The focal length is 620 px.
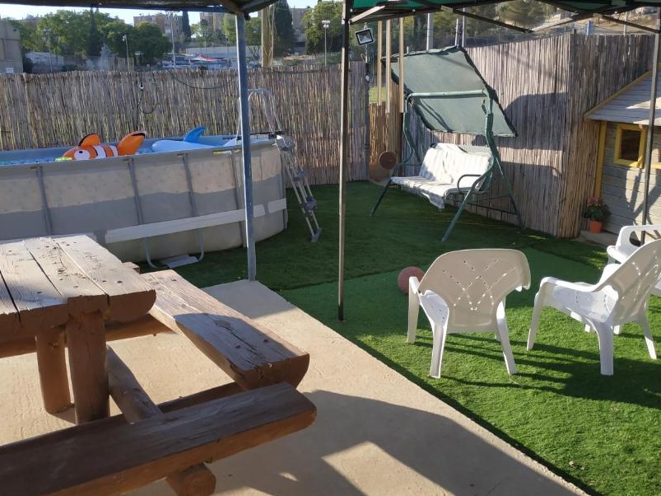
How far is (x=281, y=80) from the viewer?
1028 centimetres

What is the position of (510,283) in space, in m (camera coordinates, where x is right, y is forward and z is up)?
(1.09, 3.81, -0.22)

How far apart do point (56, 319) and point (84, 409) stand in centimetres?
58

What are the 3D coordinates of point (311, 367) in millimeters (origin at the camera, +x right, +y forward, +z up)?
(-123, 3982, -763)

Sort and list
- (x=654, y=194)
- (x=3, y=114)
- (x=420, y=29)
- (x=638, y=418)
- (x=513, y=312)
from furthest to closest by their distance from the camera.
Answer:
(x=420, y=29) → (x=3, y=114) → (x=654, y=194) → (x=513, y=312) → (x=638, y=418)

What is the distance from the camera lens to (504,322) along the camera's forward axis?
12.7ft

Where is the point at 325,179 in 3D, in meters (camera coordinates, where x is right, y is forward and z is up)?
(-0.09, 10.95, 1.22)

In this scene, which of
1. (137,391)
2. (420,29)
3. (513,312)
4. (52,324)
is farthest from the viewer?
(420,29)

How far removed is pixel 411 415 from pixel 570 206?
459cm

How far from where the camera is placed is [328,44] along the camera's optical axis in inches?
1950

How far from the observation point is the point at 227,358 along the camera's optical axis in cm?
245

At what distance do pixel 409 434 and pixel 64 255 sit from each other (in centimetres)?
191

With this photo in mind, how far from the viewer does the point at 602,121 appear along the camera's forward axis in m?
6.92

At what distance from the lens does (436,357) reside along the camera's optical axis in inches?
152

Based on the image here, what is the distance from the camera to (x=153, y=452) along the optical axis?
192 centimetres

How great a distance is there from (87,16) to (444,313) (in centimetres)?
5674

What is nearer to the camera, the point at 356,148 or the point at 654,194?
the point at 654,194

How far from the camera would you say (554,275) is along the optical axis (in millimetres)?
5899

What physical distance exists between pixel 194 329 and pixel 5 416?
4.73ft

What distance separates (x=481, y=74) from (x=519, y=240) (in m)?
2.50

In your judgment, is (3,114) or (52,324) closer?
(52,324)

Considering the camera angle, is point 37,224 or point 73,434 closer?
point 73,434

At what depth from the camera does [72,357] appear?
2340 millimetres
